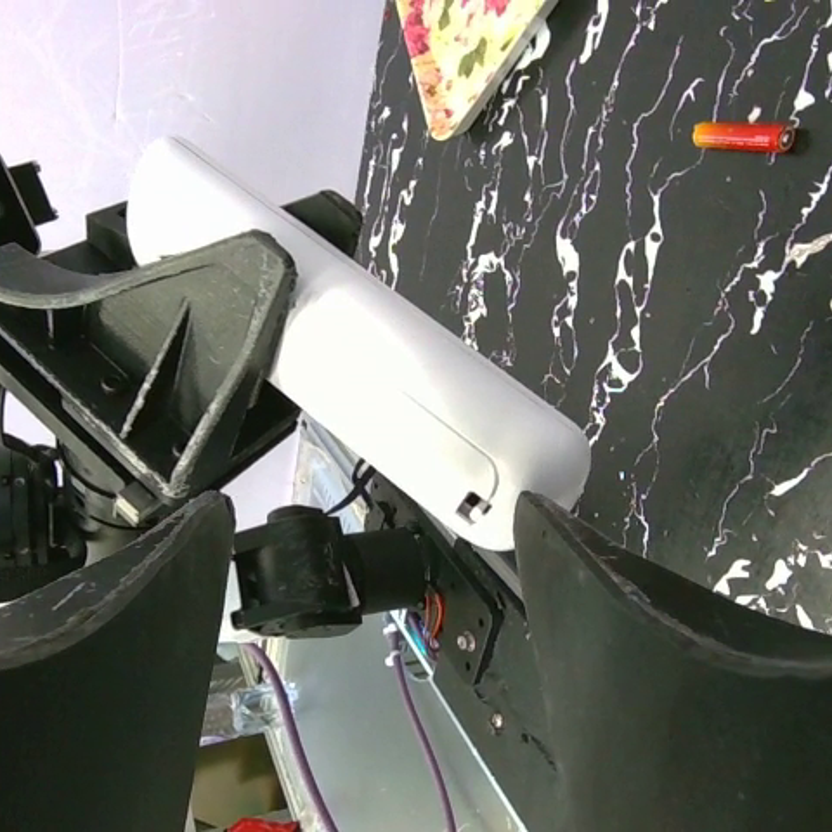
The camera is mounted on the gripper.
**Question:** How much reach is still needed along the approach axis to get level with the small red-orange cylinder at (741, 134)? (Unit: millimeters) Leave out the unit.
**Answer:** 188

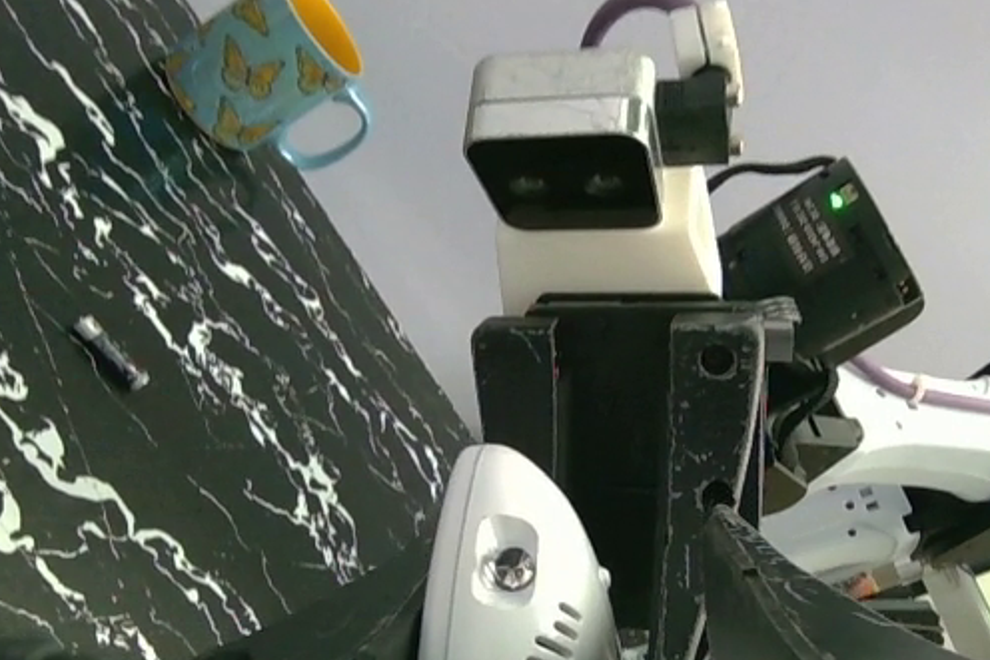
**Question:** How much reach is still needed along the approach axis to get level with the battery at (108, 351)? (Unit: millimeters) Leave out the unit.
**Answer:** 201

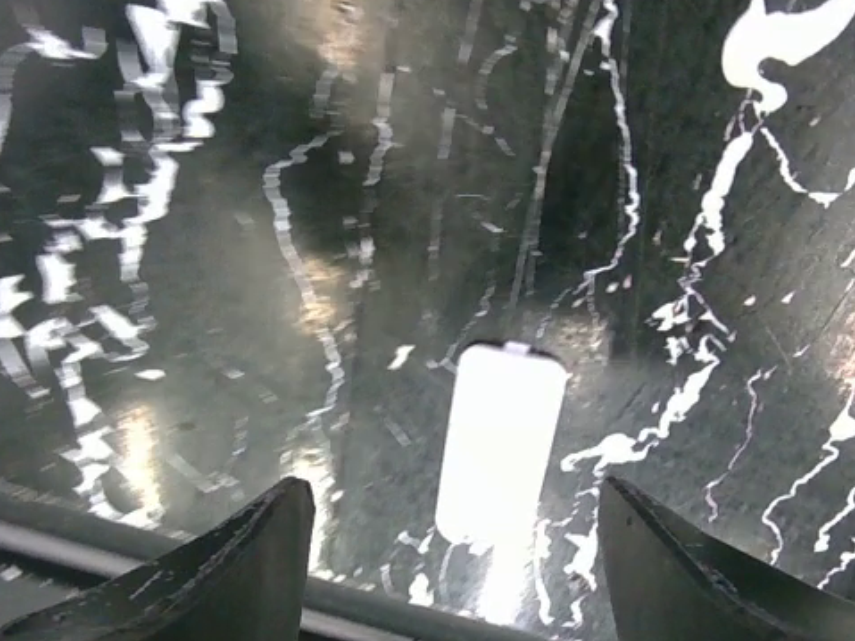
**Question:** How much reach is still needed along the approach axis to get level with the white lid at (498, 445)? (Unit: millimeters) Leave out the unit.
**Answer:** 37

